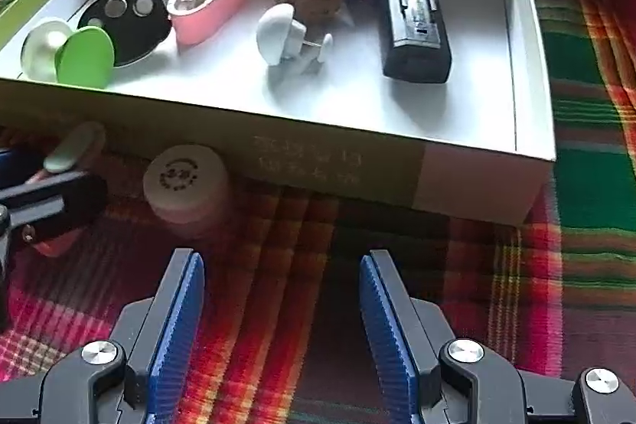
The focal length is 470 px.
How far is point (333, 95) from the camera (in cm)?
18.5
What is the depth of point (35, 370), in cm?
12.4
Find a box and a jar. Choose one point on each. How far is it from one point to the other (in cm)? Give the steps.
Box: pixel (357, 167), depth ≈ 13.8 cm
Jar: pixel (189, 186), depth ≈ 14.3 cm
Offset in the image plane ≈ 5.1 cm
Depth offset = 14.3 - 13.8 = 0.5 cm
Total distance = sqrt(offset in the image plane^2 + depth offset^2) = sqrt(5.1^2 + 0.5^2) = 5.1 cm
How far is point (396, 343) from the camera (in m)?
0.08
